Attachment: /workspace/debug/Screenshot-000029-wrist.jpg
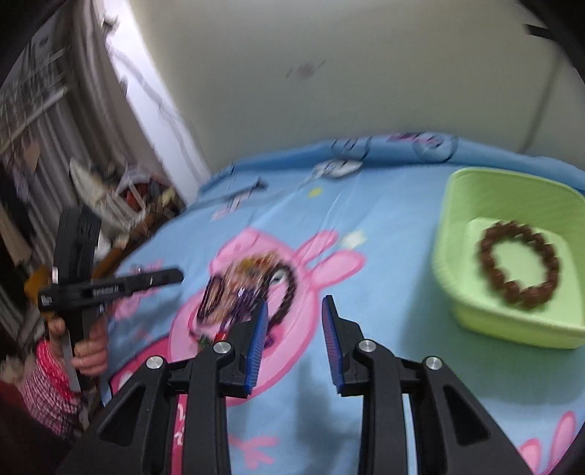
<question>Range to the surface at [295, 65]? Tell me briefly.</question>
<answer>Depth: 32.6 cm.</answer>
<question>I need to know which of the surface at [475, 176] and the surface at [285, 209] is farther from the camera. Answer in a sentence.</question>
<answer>My answer is the surface at [285, 209].</answer>
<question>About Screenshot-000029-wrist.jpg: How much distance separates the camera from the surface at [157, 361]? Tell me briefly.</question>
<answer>6.2 cm or so.</answer>
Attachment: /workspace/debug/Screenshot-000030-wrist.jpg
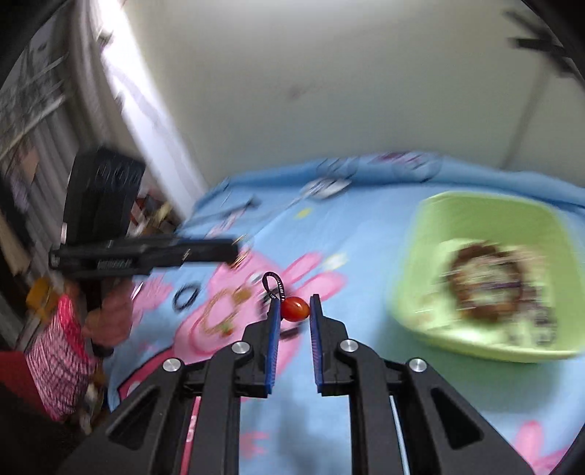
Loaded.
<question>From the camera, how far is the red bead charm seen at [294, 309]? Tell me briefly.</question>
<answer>Looks like 14.9 cm.</answer>
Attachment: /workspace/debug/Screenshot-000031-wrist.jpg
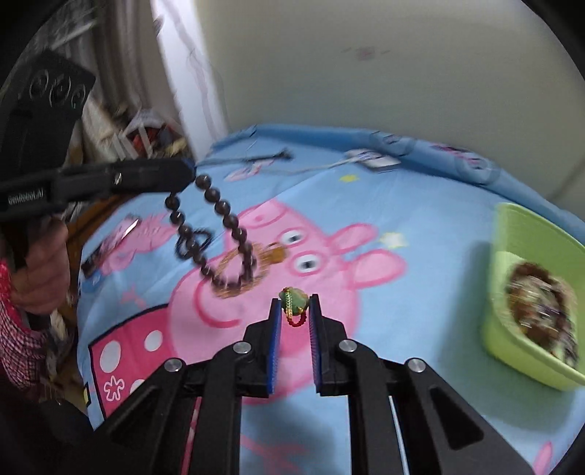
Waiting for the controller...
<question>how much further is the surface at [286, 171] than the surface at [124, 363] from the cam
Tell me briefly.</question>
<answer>About 22.3 cm further away.</answer>
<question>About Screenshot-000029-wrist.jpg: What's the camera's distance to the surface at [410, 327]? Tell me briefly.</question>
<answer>Roughly 13.9 cm.</answer>
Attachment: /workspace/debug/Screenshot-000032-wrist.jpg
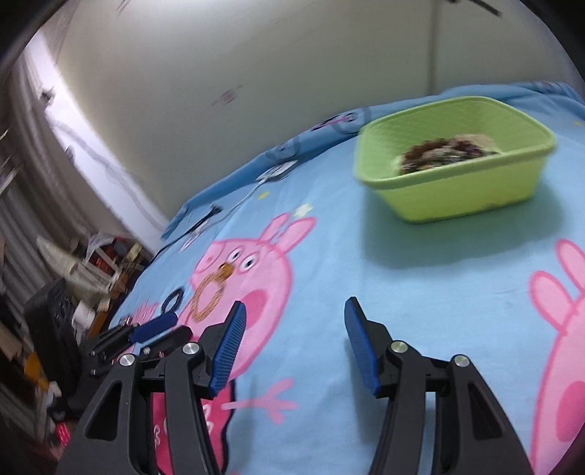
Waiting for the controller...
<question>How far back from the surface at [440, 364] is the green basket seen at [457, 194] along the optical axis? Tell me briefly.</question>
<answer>by 4.9 cm</answer>
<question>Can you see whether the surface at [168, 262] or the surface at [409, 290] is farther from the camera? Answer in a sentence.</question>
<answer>The surface at [168, 262], it's more distant.</answer>
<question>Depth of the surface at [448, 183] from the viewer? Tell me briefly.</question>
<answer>11.0 cm.</answer>
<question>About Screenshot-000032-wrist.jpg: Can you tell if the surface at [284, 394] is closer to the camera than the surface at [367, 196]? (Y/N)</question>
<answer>Y</answer>
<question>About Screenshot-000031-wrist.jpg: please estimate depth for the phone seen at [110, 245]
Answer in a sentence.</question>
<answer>The phone seen at [110, 245] sits about 32.8 cm away.</answer>
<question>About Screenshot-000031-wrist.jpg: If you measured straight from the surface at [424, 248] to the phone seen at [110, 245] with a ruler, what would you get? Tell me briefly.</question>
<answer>approx 50.3 cm</answer>
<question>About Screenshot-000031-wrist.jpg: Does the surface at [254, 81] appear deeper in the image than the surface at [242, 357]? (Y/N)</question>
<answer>Y</answer>
